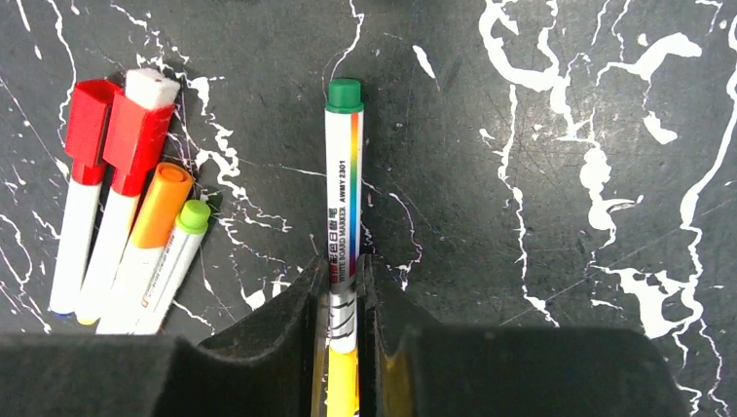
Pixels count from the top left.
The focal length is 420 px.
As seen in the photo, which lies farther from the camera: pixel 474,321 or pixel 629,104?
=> Pixel 474,321.
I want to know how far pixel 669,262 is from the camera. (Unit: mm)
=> 138 mm.
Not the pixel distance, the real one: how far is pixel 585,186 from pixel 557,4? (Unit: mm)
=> 53 mm.
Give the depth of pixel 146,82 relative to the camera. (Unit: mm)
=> 118 mm.
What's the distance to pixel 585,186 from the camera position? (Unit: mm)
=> 129 mm.
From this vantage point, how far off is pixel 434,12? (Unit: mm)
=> 112 mm.
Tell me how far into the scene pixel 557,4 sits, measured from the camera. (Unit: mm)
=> 108 mm.
